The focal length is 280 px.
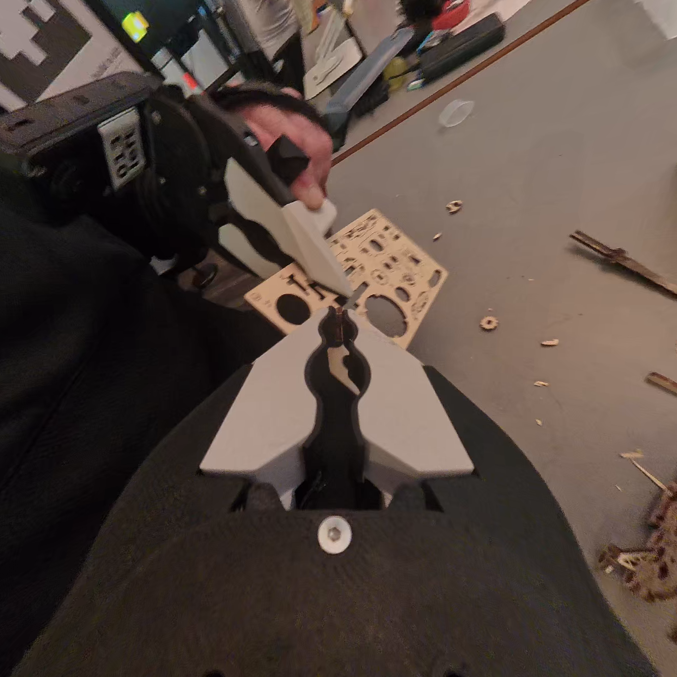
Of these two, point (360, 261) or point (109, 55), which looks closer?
point (360, 261)

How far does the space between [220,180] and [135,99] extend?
0.196 feet

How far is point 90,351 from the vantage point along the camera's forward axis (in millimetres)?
203

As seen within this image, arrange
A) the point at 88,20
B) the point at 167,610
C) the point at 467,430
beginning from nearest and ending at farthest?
the point at 167,610, the point at 467,430, the point at 88,20

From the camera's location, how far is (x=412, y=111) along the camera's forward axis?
50.4cm

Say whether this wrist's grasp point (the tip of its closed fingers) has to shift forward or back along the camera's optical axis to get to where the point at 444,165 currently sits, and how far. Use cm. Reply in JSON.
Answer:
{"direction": "forward", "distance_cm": 25.1}

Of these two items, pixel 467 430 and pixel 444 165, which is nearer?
pixel 467 430

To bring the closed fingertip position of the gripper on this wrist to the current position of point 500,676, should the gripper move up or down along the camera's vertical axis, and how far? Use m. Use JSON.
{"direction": "down", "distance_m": 0.058}

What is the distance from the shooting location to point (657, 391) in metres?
0.195

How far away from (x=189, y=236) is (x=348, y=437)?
331 millimetres

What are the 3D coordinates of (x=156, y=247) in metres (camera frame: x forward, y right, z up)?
(0.387, -0.248, 0.124)

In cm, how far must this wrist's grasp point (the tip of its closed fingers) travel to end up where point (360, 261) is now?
7.0

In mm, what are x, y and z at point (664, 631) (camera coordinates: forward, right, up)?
(152, 174, -157)

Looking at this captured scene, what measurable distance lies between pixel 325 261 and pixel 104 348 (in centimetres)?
17.8

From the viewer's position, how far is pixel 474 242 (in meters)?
0.322

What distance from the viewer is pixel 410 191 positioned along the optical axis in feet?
1.360

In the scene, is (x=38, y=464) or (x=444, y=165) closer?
(x=38, y=464)

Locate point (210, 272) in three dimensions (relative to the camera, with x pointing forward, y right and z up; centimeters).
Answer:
(197.4, -88.8, 46.2)

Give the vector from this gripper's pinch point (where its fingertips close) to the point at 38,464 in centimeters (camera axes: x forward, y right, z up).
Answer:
(1.6, -17.8, -8.9)

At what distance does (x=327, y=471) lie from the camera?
0.290 metres

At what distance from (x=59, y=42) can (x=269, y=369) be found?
2.232 feet

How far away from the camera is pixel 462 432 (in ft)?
0.238

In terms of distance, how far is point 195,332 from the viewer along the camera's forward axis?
11.00 inches

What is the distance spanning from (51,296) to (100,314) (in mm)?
29

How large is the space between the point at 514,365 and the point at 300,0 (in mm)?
1505

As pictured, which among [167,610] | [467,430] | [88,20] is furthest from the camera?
[88,20]

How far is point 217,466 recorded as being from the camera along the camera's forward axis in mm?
64
